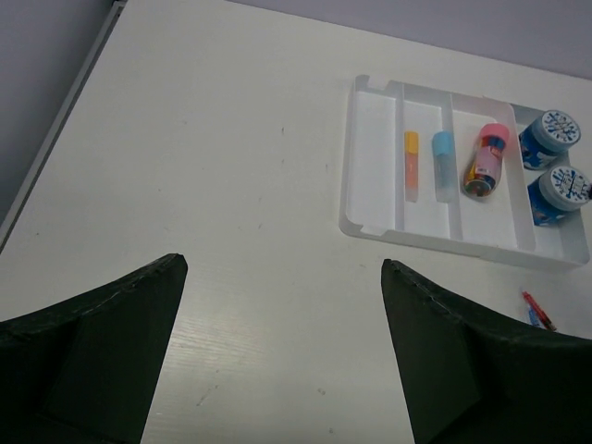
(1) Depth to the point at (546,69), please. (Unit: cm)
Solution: 68.8 centimetres
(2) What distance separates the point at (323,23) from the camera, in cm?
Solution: 65.3 centimetres
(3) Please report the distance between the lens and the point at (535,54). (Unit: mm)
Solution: 662 millimetres
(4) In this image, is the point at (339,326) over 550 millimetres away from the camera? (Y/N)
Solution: N
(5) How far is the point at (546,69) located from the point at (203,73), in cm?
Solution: 63.8 centimetres
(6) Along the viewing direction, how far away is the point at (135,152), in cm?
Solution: 49.4 centimetres
